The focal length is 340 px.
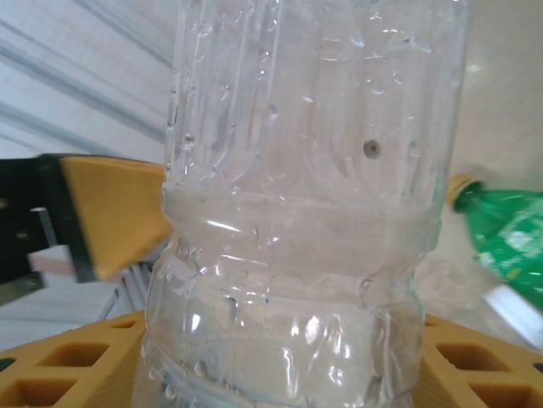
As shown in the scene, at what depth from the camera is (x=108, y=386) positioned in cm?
6.1

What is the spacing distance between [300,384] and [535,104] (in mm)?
346

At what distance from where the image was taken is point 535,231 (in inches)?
8.97

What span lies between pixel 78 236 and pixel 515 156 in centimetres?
33.3

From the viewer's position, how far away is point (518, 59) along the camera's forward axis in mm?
309

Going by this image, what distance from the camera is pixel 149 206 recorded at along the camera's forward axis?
0.463ft

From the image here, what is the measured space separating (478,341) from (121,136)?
22.58 inches

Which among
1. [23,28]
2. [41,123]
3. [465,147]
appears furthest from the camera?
[41,123]

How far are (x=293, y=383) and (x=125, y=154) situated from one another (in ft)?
1.90

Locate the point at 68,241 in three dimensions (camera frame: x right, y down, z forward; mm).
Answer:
(-96, 19, 159)

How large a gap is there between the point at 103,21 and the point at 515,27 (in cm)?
49.6

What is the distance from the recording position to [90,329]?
76 mm

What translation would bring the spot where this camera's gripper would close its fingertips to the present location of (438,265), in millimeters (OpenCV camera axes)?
(151, 23, 205)

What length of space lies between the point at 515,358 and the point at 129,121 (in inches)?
22.67

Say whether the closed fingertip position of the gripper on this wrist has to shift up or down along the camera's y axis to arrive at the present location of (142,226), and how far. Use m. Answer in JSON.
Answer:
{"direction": "up", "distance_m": 0.023}

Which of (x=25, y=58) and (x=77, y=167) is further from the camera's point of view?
(x=25, y=58)

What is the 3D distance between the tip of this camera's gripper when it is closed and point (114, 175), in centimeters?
9.7

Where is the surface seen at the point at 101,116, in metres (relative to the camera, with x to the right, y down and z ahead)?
(-0.262, -0.133, 0.517)

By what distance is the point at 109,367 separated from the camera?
6.2cm

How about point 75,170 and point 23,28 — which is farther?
point 23,28

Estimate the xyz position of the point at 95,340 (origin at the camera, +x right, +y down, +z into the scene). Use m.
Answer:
(-0.038, 0.030, 0.072)

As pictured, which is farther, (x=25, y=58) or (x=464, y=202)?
(x=25, y=58)

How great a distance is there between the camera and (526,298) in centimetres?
21.8

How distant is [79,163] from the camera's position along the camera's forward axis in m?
0.15

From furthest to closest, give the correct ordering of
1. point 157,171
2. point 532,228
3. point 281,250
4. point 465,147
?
point 465,147 → point 532,228 → point 157,171 → point 281,250

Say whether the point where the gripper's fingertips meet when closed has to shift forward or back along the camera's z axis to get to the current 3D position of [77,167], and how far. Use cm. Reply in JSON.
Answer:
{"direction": "forward", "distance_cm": 5.7}

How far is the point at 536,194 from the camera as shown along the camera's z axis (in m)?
0.24
